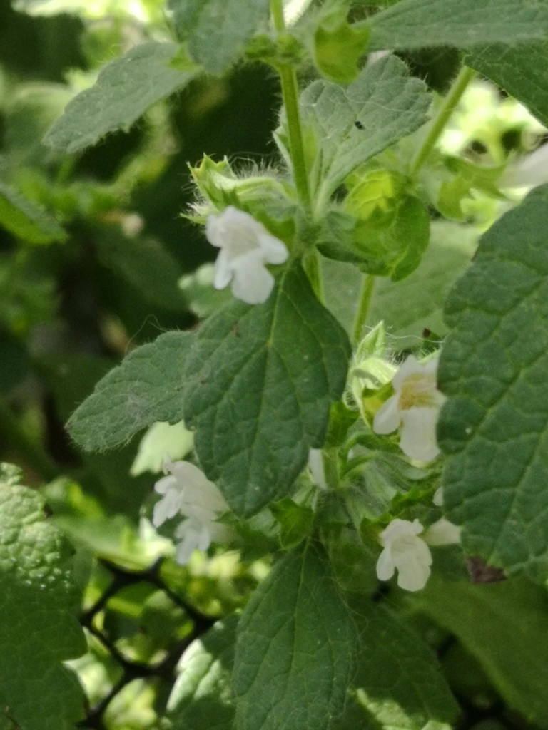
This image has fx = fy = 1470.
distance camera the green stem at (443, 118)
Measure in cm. 17.9
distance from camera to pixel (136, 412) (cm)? 15.9
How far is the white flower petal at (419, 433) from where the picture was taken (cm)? 14.8
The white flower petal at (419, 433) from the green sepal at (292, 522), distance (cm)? 2.1
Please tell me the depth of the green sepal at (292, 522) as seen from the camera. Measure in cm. 16.1
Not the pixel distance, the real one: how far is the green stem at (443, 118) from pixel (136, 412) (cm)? 5.4
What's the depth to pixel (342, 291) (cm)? 20.8
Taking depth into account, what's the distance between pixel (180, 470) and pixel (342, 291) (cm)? 5.3
